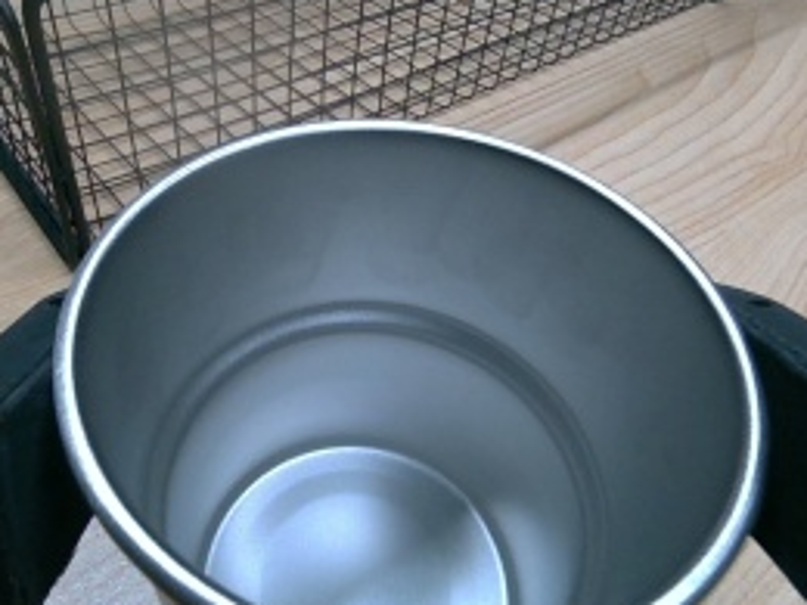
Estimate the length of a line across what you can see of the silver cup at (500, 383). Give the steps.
True size ≈ 6.7 cm
Opposite edges: (57, 383), (752, 383)
Size in the image = 752 - 57 = 695 px
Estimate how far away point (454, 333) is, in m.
0.115
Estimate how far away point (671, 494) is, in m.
0.075
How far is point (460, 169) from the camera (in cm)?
9.4
